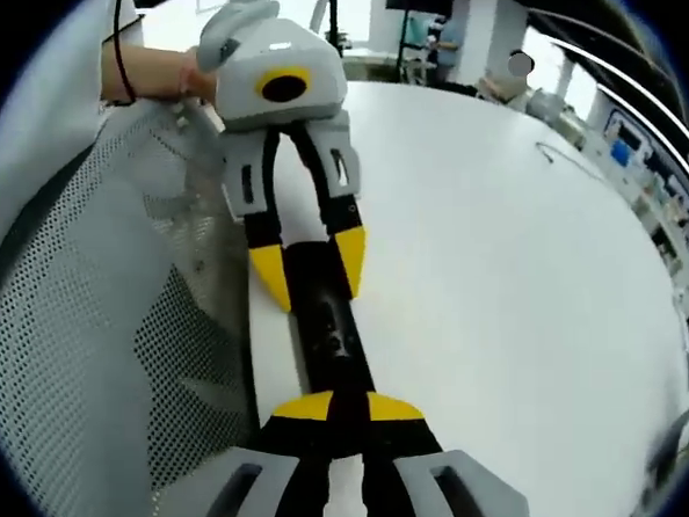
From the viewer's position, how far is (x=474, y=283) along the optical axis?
0.190m

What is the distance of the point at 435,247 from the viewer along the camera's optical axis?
21.4 cm

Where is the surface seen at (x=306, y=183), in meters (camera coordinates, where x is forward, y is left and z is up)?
(0.267, 0.042, 0.085)

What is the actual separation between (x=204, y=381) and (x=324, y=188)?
16.4 centimetres

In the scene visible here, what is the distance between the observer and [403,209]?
244 mm

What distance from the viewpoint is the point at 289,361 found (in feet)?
0.490

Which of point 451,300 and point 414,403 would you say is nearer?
point 414,403

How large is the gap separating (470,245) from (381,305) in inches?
4.52

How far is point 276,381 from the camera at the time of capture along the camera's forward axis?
14.0cm

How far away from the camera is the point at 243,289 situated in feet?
0.692

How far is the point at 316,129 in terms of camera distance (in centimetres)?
14.4

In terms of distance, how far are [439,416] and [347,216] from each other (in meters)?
0.144

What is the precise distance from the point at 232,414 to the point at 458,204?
11.78 inches

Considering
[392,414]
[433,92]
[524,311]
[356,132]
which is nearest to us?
[392,414]

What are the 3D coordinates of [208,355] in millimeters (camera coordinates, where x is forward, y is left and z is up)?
(162, 108, -75)

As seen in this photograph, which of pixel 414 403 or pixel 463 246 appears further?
pixel 463 246

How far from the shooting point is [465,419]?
12.4cm

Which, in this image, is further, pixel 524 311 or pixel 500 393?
pixel 524 311

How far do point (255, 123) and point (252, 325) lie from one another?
5.36 inches

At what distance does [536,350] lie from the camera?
150 mm

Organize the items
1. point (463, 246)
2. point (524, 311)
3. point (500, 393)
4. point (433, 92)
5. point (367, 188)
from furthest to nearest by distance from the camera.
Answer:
point (433, 92) → point (367, 188) → point (463, 246) → point (524, 311) → point (500, 393)

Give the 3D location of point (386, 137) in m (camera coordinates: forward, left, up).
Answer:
(0.355, -0.067, 0.195)

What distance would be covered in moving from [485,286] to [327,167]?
16.1cm
